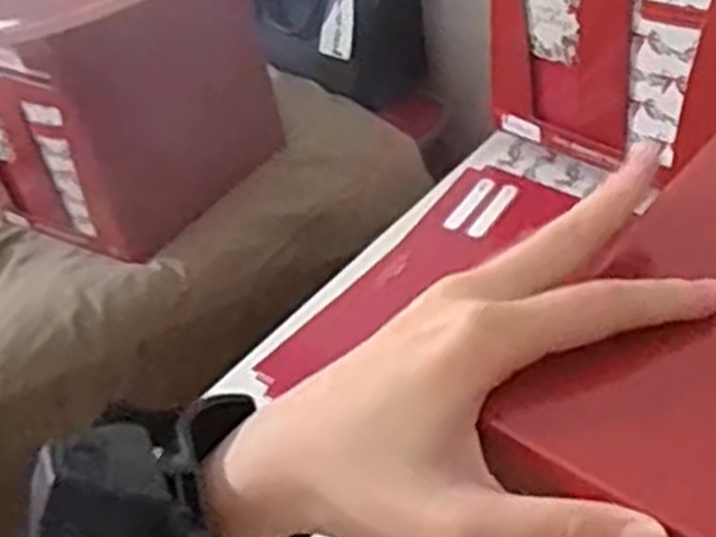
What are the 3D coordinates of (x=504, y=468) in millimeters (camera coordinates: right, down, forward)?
(40, 53, 268)

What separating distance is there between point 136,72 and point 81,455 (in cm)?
66.3

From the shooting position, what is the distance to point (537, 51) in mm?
697

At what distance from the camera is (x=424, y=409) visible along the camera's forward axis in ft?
0.889

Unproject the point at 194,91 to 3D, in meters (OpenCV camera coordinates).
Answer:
(-0.156, -0.174, 0.940)

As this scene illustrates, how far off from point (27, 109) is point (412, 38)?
47.8 centimetres

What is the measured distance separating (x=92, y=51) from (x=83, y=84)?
0.032 metres

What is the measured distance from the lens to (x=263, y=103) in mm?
1021

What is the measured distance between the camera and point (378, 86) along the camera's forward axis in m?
1.153

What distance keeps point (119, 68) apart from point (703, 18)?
0.498 metres

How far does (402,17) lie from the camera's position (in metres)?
1.126

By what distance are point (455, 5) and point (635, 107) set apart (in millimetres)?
547

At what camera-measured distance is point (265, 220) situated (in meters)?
0.978

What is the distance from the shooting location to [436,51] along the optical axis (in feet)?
3.908

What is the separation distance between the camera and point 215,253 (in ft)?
3.105

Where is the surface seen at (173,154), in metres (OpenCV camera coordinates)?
(-0.180, -0.116, 0.965)

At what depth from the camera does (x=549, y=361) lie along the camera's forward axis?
0.973 feet
